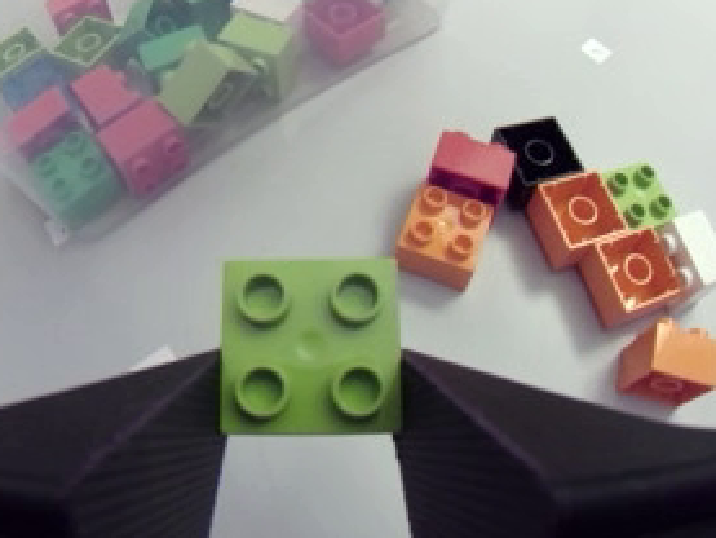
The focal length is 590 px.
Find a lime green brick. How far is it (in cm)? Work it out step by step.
Location: (314, 329)
Endpoints: (221, 346), (399, 346)
Size in pixels = 399 - 221 = 178 px
Actual size ≈ 3.1 cm
Depth = focal length * actual size / size in pixels = 590 * 3.1 / 178 = 10.3 cm
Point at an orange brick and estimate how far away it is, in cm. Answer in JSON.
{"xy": [670, 358], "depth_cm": 17.8}
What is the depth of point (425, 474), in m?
0.082
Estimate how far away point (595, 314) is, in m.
0.220
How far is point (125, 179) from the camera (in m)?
0.230
